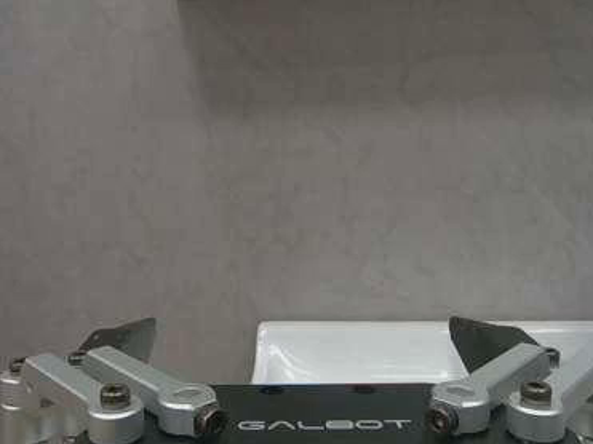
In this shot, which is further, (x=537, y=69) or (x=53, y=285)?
(x=53, y=285)

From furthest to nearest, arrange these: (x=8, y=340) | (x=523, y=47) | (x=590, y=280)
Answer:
(x=8, y=340) > (x=590, y=280) > (x=523, y=47)

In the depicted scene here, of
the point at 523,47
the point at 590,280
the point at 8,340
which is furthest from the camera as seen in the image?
the point at 8,340

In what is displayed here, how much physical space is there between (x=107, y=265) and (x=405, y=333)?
35.0 cm

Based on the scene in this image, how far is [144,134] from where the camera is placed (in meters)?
0.696

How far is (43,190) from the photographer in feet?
2.360

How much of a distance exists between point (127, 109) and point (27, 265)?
0.228m

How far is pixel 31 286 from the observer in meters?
0.749

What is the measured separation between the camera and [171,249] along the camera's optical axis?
2.381 ft

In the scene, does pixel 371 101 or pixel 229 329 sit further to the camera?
pixel 229 329

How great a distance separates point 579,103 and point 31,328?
0.677m

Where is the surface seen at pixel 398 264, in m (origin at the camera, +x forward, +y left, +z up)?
(0.713, -0.114, -0.047)

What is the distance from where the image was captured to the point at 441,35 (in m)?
0.651

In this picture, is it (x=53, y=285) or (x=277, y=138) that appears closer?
(x=277, y=138)

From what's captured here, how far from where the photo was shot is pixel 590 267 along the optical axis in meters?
0.701

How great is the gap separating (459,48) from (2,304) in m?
0.607

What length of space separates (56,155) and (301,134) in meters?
0.282

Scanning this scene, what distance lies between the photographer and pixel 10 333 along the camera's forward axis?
0.765 m

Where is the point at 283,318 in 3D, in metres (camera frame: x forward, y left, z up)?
(0.736, 0.016, -0.111)

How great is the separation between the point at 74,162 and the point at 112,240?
0.330 ft

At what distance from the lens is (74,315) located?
2.474ft

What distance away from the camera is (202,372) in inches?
30.00

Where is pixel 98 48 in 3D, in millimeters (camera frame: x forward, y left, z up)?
(676, 219, 192)
